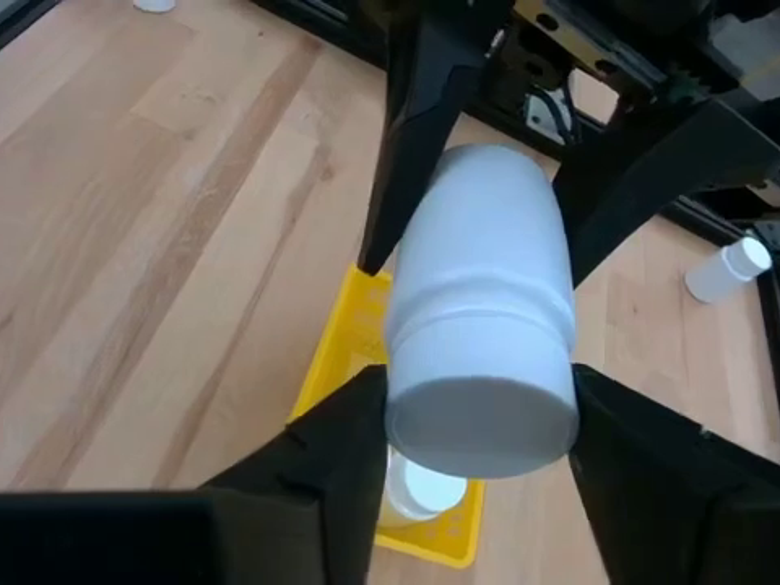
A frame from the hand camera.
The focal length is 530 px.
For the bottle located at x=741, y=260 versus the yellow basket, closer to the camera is the yellow basket.
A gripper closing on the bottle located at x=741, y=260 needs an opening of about 0.04m.
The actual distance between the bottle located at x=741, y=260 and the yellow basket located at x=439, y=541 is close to 0.40m.
